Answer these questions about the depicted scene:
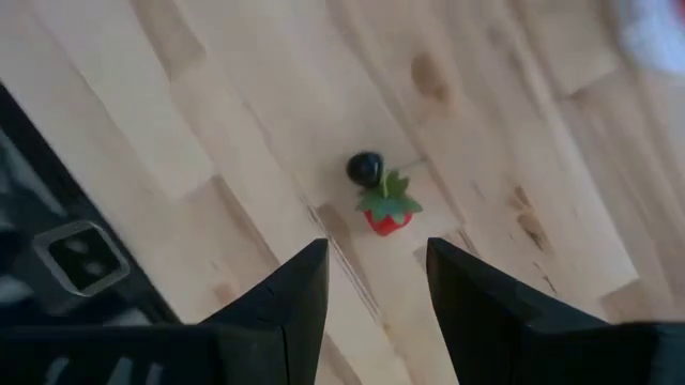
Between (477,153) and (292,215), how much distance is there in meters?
0.137

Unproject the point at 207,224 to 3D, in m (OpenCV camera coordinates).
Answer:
(-0.104, 0.022, 0.256)

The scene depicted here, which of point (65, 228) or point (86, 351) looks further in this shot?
point (65, 228)

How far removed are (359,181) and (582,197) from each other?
0.158 meters

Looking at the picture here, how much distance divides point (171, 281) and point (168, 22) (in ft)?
0.612

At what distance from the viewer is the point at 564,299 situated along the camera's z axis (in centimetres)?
25.7

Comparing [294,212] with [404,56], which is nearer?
[404,56]

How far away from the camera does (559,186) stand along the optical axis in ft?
0.791

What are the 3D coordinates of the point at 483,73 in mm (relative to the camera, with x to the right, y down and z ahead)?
(89, -80, 228)

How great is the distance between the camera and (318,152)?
0.796 feet

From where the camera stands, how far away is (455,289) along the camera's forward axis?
8.3 cm

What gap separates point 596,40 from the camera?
0.727ft

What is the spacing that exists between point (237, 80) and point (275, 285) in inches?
7.79

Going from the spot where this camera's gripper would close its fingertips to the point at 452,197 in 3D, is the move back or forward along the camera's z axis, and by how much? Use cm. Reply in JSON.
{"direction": "forward", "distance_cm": 13.6}

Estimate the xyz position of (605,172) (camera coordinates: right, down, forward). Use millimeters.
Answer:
(178, -15, 238)

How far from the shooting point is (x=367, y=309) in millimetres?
264

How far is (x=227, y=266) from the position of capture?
0.859 feet

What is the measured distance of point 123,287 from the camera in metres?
0.257

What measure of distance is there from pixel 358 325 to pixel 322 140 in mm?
143

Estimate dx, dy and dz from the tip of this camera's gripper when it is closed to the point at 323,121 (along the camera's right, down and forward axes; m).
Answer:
(-0.027, -0.068, 0.129)

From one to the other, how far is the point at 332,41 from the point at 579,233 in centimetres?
22.0

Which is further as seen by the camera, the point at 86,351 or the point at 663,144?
the point at 663,144

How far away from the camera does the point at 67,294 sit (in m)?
0.208

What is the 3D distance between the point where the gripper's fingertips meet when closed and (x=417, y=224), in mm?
146

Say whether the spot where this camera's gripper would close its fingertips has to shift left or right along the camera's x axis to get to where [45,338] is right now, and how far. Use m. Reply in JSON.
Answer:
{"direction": "left", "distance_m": 0.041}
